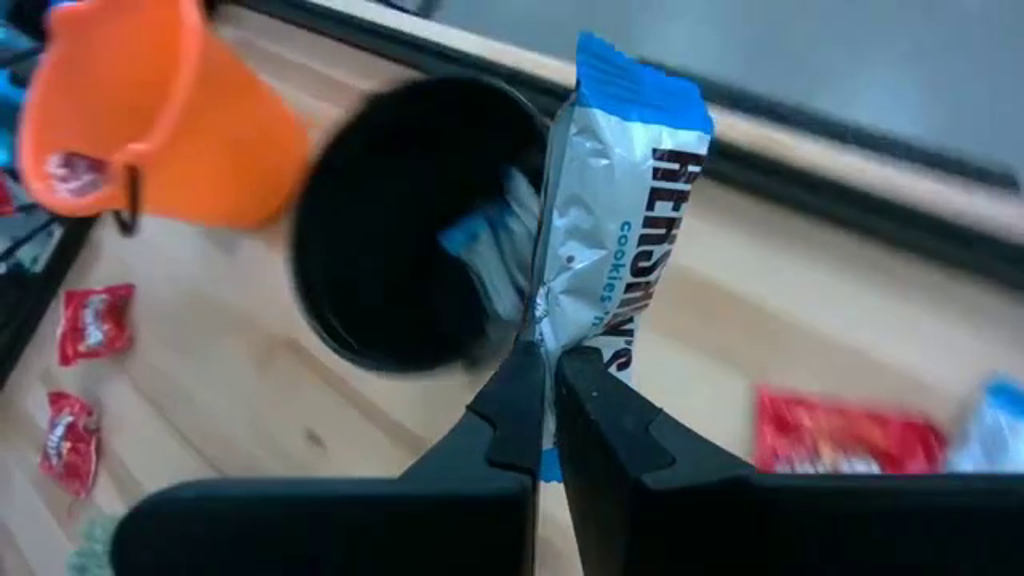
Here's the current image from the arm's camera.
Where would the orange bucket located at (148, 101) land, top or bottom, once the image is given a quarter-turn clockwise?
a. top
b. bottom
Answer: a.
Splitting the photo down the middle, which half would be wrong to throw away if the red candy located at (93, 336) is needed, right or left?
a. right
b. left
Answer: b.
